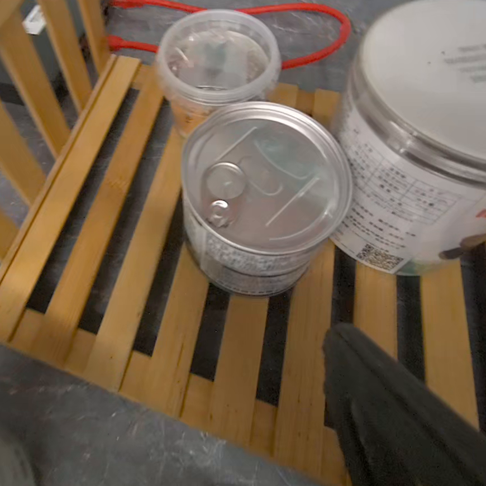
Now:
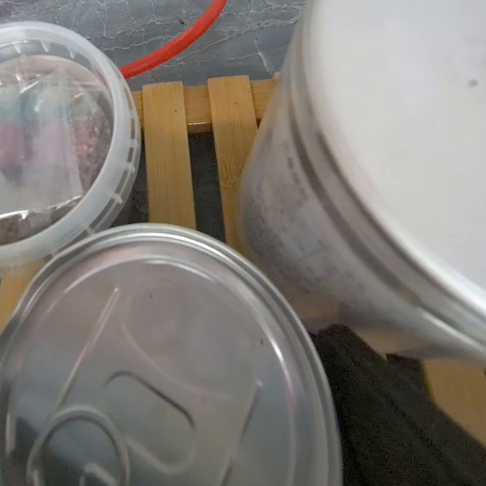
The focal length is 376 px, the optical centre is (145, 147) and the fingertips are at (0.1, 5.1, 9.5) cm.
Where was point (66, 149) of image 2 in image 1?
[241, 70]
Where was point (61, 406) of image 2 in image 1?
[218, 162]
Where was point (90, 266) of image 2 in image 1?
[242, 115]
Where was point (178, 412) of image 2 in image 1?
[275, 176]
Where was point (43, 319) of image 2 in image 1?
[215, 130]
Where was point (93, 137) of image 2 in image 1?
[254, 71]
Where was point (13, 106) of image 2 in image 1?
[216, 48]
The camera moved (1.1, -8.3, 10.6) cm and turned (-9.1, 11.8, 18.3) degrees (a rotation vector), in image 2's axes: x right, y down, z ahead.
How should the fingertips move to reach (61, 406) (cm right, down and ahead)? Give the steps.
Match in image 1: (218, 162)
Lens distortion: small
Without the rotation = (218, 162) rotated by (9.1, -11.8, -18.3) degrees = (133, 92)
Parallax in y = 92 - 406 = -314 px
Pixels from centre = 92 - 147 = -55 px
Depth = (focal length · move down - pixels from centre · move ahead) / parallax = (376 · (-8.3) - (-55) · 10.6) / (-314) = (-3120.8 - (-583)) / (-314) = -2537.8 / (-314) = 8.1 cm
Right of the camera ≈ -1.8 cm
Down from the camera ≈ 5.2 cm
From the fingertips = (right, down, depth) - fingertips = (-1.8, 5.2, 8.1) - (0.1, 5.1, 9.5) = (-1.9, 0.1, -1.4) cm
Between the fingers? yes
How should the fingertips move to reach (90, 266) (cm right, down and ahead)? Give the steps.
Match in image 1: (242, 115)
Lens distortion: small
Without the rotation = (242, 115) rotated by (9.1, -11.8, -18.3) degrees = (141, 39)
Parallax in y = 39 - 266 = -227 px
Pixels from centre = 39 - 147 = -108 px
Depth = (focal length · move down - pixels from centre · move ahead) / parallax = (376 · (-8.3) - (-108) · 10.6) / (-227) = (-3120.8 - (-1144.8)) / (-227) = -1976 / (-227) = 8.7 cm
Right of the camera ≈ -1.3 cm
Down from the camera ≈ 2.6 cm
From the fingertips = (right, down, depth) - fingertips = (-1.3, 2.6, 8.7) - (0.1, 5.1, 9.5) = (-1.4, -2.5, -0.8) cm
Between the fingers? no
